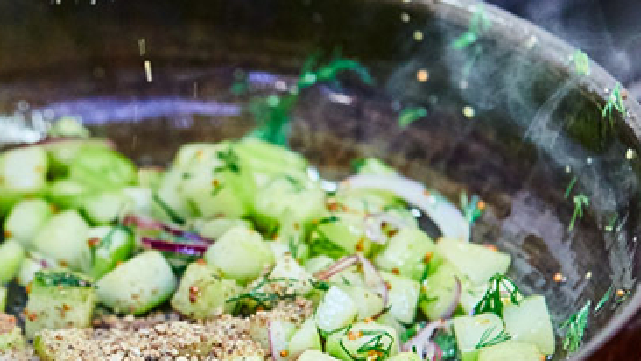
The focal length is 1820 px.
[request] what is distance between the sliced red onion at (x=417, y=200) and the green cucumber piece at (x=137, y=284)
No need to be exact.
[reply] approx 8cm
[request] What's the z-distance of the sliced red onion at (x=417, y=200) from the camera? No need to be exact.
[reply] 47cm.
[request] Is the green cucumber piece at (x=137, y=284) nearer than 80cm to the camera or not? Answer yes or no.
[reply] yes
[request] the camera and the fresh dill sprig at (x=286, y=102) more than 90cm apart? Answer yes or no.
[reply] no
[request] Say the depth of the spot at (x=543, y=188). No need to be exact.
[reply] I'd say 46cm.
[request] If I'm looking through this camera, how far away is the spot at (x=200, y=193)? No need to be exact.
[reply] 47cm, roughly.
